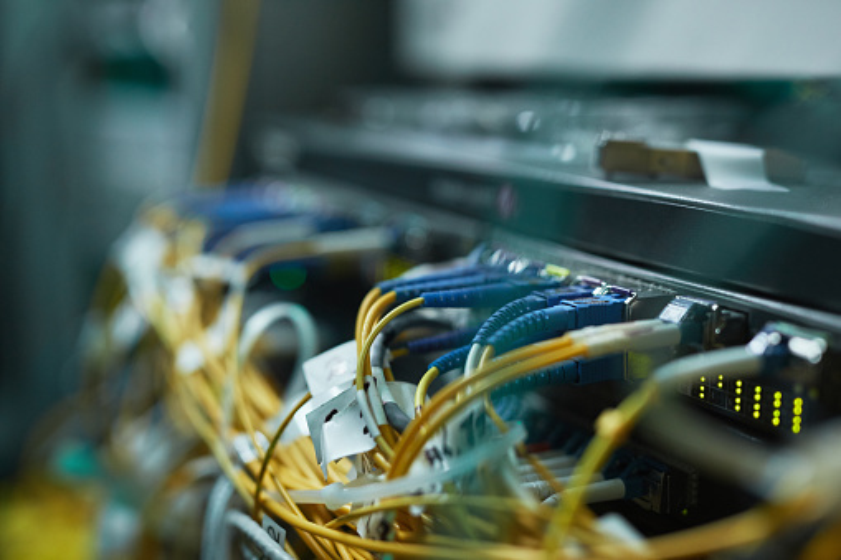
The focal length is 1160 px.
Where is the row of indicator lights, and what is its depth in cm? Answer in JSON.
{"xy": [759, 403], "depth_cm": 22.0}
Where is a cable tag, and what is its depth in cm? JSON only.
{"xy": [339, 428], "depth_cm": 23.6}
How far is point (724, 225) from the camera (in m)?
0.23
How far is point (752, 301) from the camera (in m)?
0.22
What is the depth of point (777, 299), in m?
0.22
